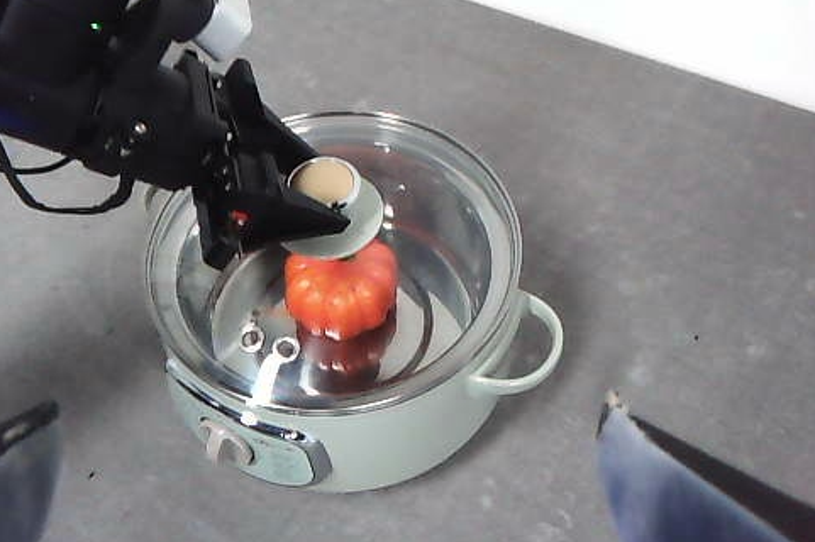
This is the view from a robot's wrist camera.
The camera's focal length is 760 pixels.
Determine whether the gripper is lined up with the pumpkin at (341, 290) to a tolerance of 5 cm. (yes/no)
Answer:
No.
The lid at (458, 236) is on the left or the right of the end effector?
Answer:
Right.
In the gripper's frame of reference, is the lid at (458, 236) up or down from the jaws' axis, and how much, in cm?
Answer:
9.5 cm down.
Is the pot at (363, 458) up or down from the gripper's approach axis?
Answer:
Down.
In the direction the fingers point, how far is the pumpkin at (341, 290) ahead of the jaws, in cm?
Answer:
34.9 cm.
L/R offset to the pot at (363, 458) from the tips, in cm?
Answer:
1.9 cm to the right.
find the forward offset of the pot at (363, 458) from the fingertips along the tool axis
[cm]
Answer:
27.5 cm.
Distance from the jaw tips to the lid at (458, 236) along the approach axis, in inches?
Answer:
15.4 in.
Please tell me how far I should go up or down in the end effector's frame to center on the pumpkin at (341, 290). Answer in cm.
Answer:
11.9 cm down.
